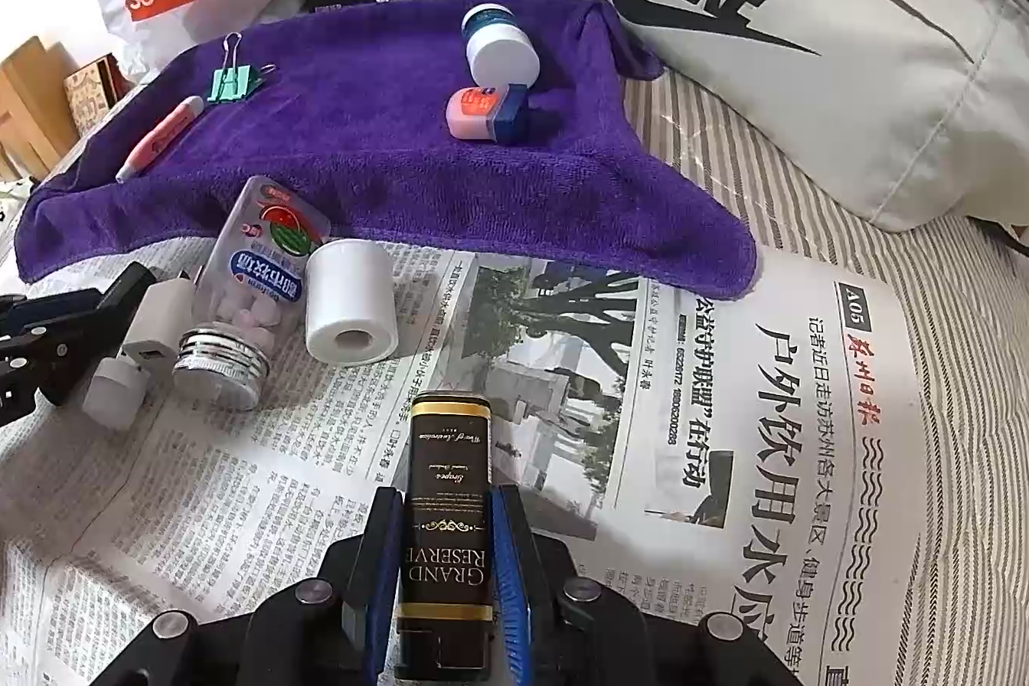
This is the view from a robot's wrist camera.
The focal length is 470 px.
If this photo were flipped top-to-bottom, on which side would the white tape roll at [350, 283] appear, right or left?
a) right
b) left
b
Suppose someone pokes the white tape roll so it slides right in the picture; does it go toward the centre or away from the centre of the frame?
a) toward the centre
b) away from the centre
a
